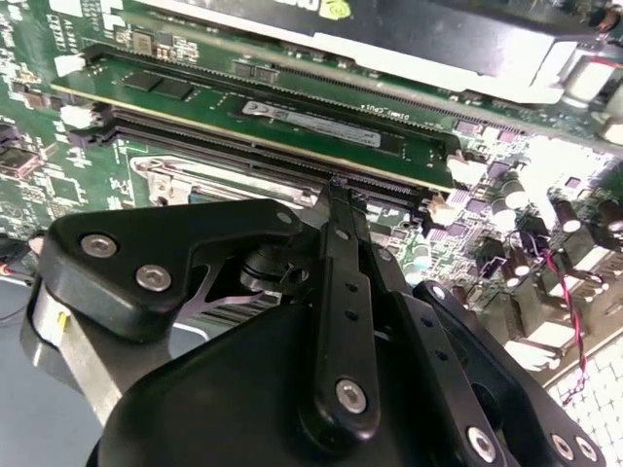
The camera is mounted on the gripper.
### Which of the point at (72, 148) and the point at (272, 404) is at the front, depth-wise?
point at (272, 404)

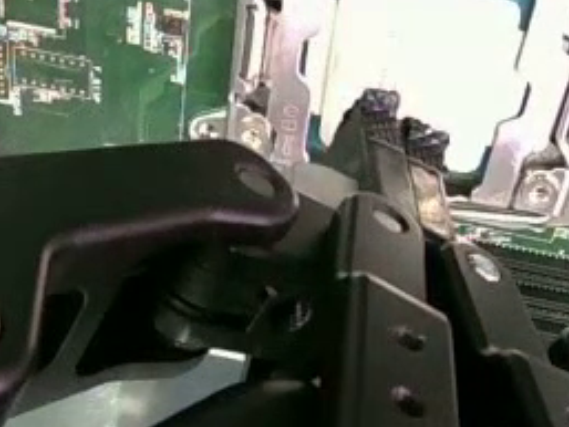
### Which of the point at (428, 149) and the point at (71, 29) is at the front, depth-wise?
point at (428, 149)

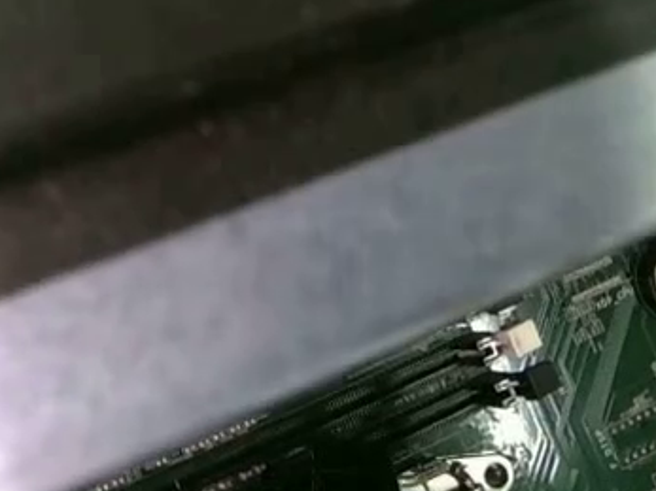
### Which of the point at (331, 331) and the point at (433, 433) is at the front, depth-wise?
point at (331, 331)

